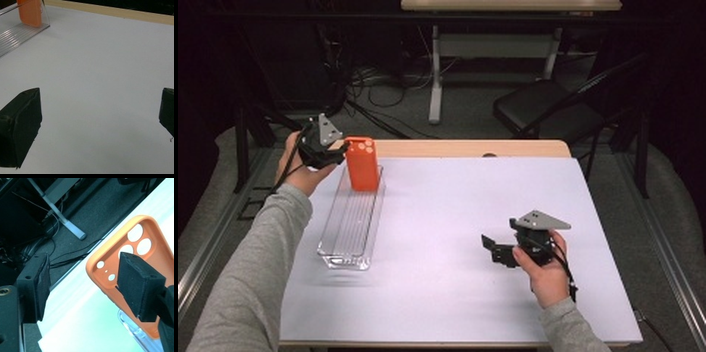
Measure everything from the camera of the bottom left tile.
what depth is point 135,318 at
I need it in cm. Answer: 18.3 cm.
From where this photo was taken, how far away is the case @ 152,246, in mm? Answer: 161 mm.
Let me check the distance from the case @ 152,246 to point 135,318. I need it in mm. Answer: 83 mm.
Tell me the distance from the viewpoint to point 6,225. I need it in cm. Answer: 153.0 cm.
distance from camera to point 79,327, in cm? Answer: 27.9 cm.
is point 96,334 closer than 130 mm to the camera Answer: No.
